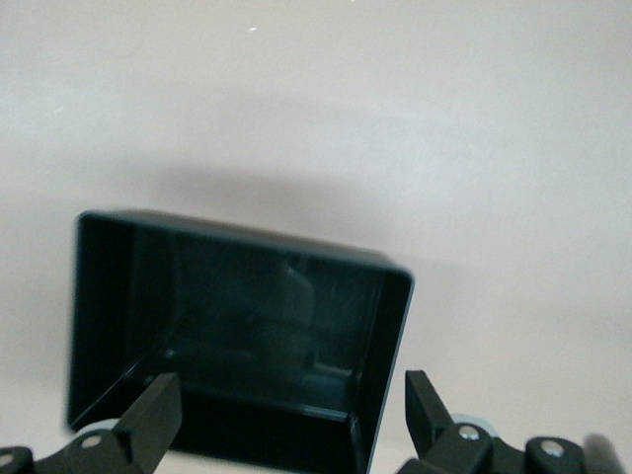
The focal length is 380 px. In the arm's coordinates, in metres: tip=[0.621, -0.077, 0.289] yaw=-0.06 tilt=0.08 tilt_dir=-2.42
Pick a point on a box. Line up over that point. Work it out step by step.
Box: pixel (385, 370)
Spot straight below the gripper: (320, 247)
Gap right in the image ≈ 0.069 m
Gap up in the image ≈ -0.115 m
Image right, in the arm's axes = (cos(yaw), sin(yaw)) = (cos(-0.06), sin(-0.06)) = (0.998, -0.060)
Image up, in the arm's axes = (-sin(yaw), cos(yaw)) = (0.060, 0.998)
Move = gap right × image right + gap up × image up = 0.069 × (0.998, -0.060) + (-0.115) × (0.060, 0.998) = (0.062, -0.119) m
Target = tip + move = (0.621, -0.077) + (0.062, -0.119) = (0.683, -0.196) m
Length of the move = √(0.062² + (-0.119)²) = 0.134 m
Lined up before the move (within 0.02 m)? 0.134 ≥ 0.02, so no
